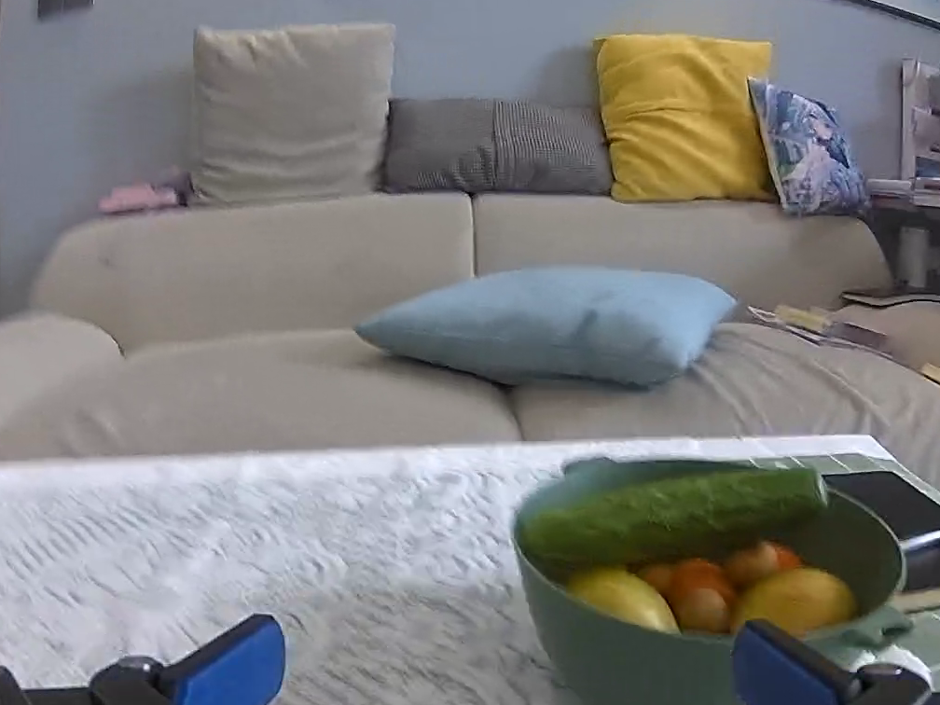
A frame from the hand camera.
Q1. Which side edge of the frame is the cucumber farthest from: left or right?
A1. left

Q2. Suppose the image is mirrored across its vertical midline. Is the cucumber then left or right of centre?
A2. left

